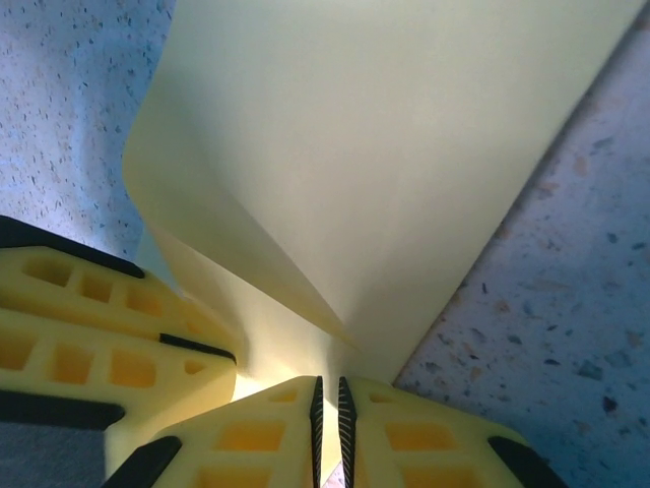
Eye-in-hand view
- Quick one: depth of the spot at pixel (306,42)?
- Looks like 0.080 m.
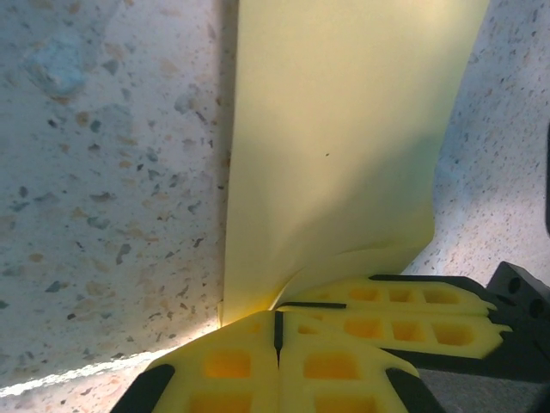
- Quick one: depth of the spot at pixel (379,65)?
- Looks like 0.093 m.
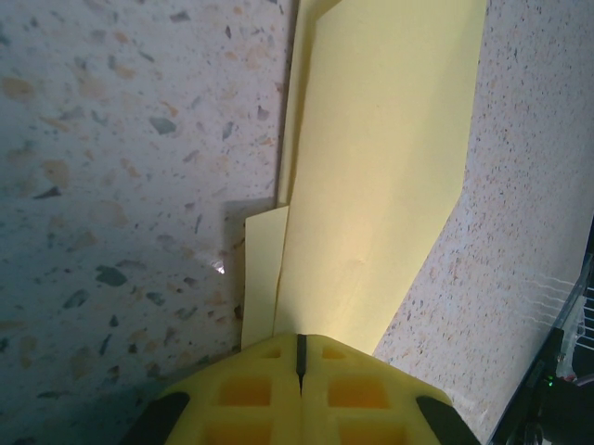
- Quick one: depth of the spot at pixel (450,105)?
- Looks like 0.128 m.
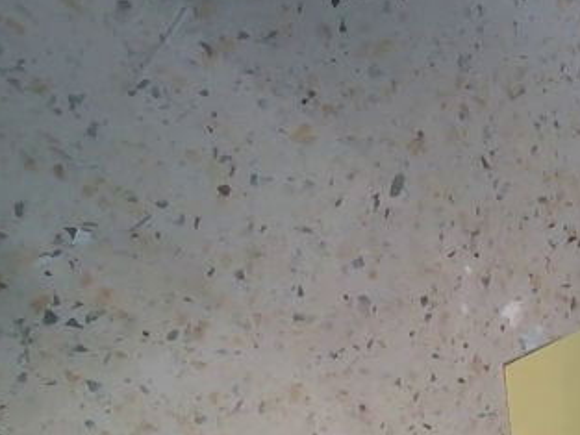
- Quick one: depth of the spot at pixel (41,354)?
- Looks like 0.137 m.
